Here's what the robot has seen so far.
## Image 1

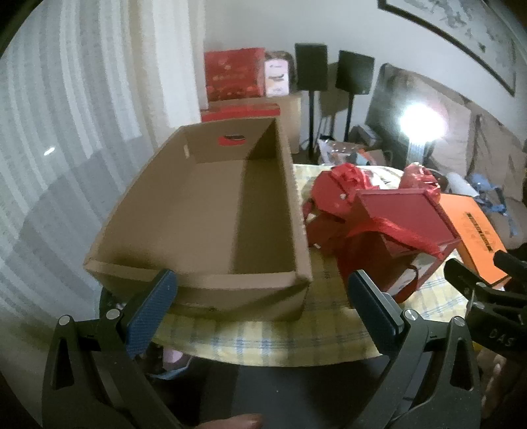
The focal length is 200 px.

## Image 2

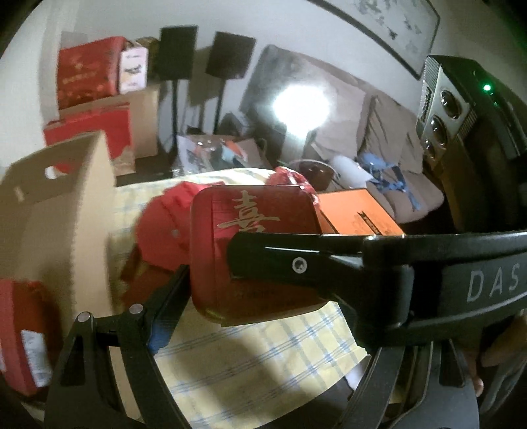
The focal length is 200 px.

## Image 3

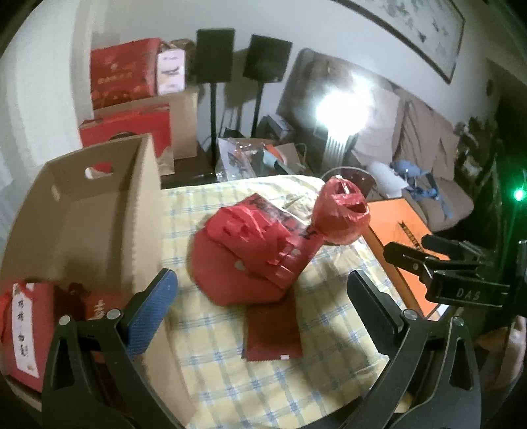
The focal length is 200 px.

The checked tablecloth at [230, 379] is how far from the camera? Estimated at 16.8 cm.
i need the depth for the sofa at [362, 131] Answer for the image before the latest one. 115.6 cm.
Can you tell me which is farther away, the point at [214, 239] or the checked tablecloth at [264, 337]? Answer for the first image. The point at [214, 239] is further.
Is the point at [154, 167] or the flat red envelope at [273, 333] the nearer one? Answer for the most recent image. That's the flat red envelope at [273, 333].
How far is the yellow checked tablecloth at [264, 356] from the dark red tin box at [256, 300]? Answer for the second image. I get 16.8 cm.
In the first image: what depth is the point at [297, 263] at 15.1 cm, roughly.
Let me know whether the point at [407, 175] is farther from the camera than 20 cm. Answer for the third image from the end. yes
